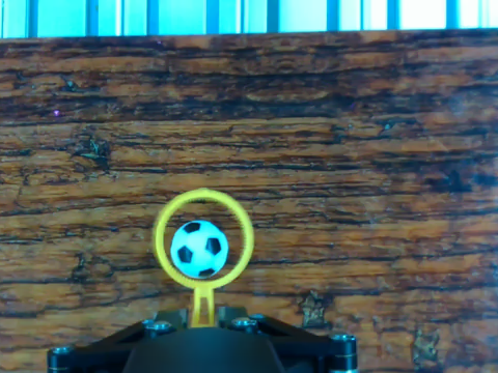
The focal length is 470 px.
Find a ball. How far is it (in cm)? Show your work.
Pixel: (199, 249)
Endpoints: (178, 228), (219, 270)
Apparent size = sqrt((219 - 178)^2 + (270 - 228)^2) = 59 px
Real size: about 3.5 cm
Depth = focal length * real size / apparent size = 470 * 3.5 / 59 = 27.9 cm
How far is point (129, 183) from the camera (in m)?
0.308
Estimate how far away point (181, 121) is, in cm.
30.9
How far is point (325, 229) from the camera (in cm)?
30.8
